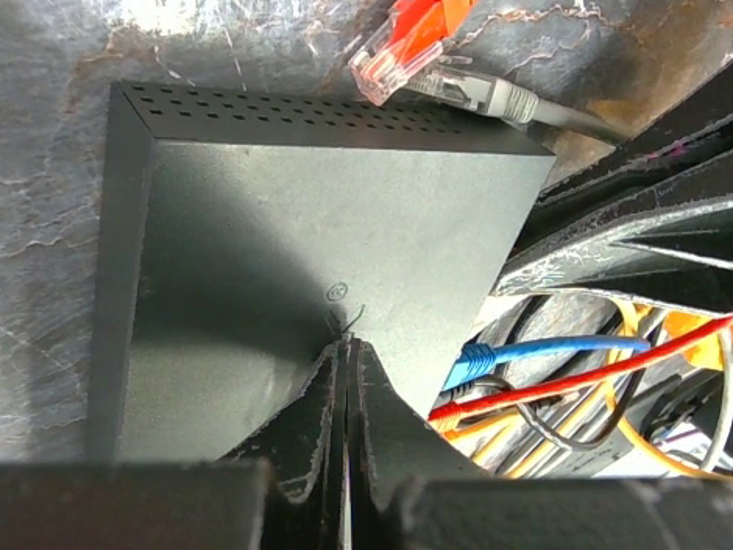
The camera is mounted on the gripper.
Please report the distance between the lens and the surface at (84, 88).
10.6 centimetres.
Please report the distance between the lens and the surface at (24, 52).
9.7 centimetres.
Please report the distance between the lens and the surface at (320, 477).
7.4 centimetres.
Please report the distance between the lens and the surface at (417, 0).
12.4 centimetres.
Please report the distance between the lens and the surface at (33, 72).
9.9 centimetres.
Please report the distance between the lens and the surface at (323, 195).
11.6 centimetres.
